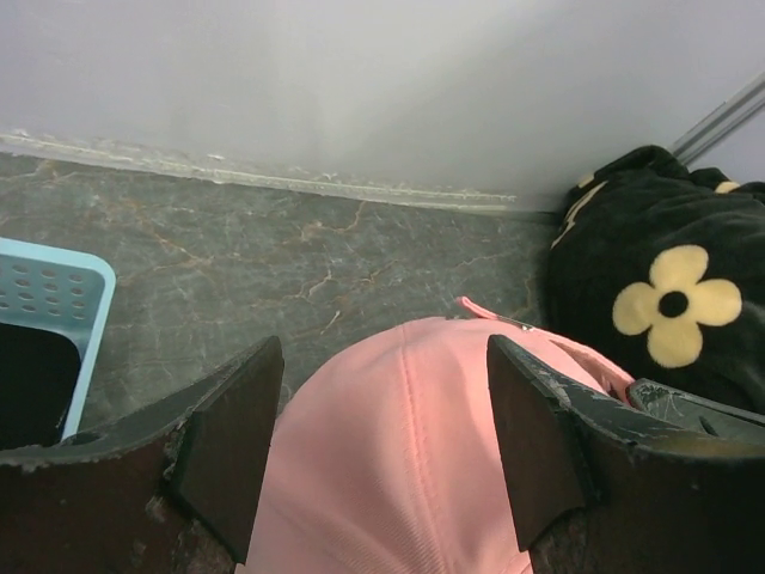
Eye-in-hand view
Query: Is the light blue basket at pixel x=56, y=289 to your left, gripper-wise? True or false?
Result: true
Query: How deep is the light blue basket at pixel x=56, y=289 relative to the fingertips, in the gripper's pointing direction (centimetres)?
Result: 11.1 centimetres
